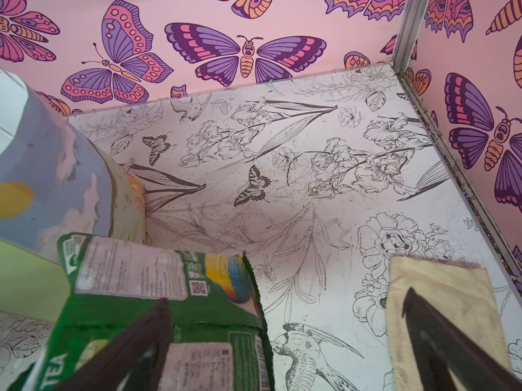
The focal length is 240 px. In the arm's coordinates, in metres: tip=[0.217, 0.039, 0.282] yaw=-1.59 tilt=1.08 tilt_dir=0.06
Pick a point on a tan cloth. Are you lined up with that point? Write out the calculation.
Tan cloth: pixel (455, 288)
Spot straight below the gripper: (316, 343)
Gap right in the picture ~ 0.191 m
Gap up in the picture ~ 0.058 m
Picture right, in the arm's axes = (cos(yaw), sin(yaw)) = (cos(-1.59), sin(-1.59)) = (-0.019, -1.000)
Picture up, in the arm's axes = (-sin(yaw), cos(yaw)) = (1.000, -0.019)
Move = gap right * picture right + gap up * picture up = 0.191 * (-0.019, -1.000) + 0.058 * (1.000, -0.019) = (0.054, -0.192) m
Goal = tip + move = (0.217, 0.039) + (0.054, -0.192) = (0.271, -0.153) m
Length of the move = sqrt(0.054**2 + (-0.192)**2) = 0.199 m
Lined up (within 0.02 m)? 0.199 >= 0.02, so no
